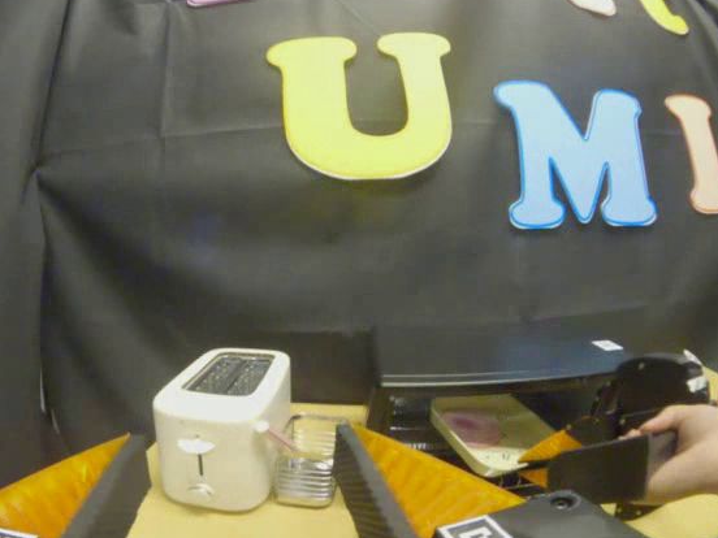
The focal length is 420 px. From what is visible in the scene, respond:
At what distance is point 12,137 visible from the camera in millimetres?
578

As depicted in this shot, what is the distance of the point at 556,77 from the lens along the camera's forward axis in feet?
2.418

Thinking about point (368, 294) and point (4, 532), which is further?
point (368, 294)

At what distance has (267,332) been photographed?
0.767 metres

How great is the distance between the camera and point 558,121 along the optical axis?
0.736 m

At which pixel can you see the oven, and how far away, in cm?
[501,373], 44.2 cm

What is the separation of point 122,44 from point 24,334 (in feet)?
2.568

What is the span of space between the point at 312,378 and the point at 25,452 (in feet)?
2.058

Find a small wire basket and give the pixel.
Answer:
(306, 461)

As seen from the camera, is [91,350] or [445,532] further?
[91,350]

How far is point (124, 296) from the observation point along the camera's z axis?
751 millimetres

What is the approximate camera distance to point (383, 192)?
0.730m

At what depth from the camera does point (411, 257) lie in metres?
0.750

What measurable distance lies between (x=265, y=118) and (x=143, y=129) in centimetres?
25.7

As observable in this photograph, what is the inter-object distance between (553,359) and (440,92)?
1.833 feet

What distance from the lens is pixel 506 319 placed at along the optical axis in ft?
2.535

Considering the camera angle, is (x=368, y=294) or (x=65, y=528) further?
(x=368, y=294)

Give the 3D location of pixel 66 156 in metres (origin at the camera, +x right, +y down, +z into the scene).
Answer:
(-0.606, -0.278, 0.694)

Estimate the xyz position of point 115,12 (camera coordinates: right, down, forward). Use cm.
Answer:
(-55.4, -75.3, 72.8)
